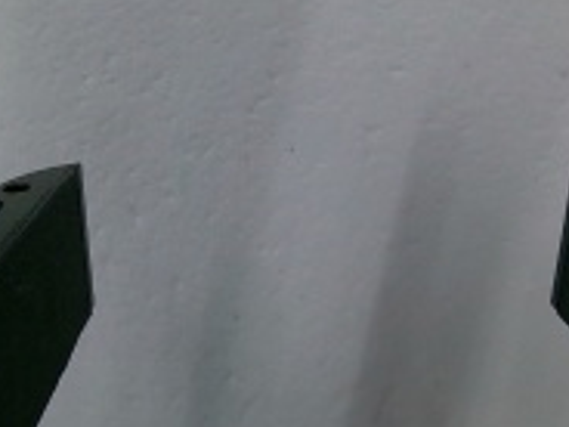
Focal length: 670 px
Camera distance of point [548, 109]?
A. 13.4 inches B. 5.9 inches C. 8.9 inches D. 3.9 inches
Answer: B.
Roughly how far is point [88, 103] from point [313, 416] in the actual scene?
A. 2.2 inches B. 3.6 inches
Answer: B.
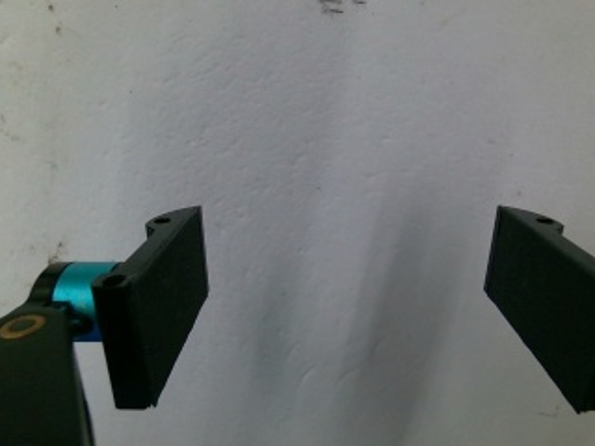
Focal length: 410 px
Camera distance of point [588, 205]?
A. 5.4 inches B. 2.8 inches
Answer: A.
Roughly how far is point [588, 205] from point [26, 132] in the actual scene?
A. 8.3 inches B. 72.3 inches C. 35.1 inches D. 17.0 inches
Answer: A.
